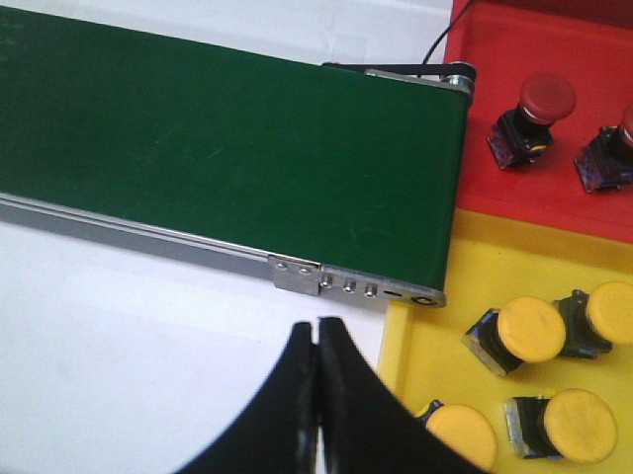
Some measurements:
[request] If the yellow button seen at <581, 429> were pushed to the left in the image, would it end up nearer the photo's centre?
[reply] yes
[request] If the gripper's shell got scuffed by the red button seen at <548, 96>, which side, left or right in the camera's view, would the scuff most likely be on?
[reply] right
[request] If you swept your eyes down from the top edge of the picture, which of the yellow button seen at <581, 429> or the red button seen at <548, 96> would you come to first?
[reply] the red button
